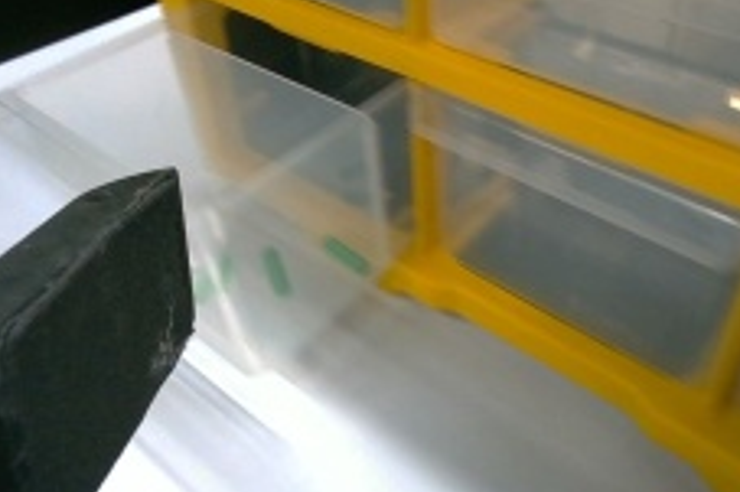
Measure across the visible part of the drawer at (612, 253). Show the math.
Real span: about 10.7 cm
Edges: (441, 176), (726, 305)
Apparent span = sqrt((726 - 441)^2 + (305 - 176)^2) = 313 px
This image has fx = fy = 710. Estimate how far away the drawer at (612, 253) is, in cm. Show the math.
Depth = focal length * real span / apparent span = 710 * 10.7 / 313 = 24.3 cm
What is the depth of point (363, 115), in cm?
23.2
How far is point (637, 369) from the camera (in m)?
0.243
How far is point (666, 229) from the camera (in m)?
0.193
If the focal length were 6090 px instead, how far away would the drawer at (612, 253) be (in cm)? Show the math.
Depth = focal length * real span / apparent span = 6090 * 10.7 / 313 = 208.2 cm
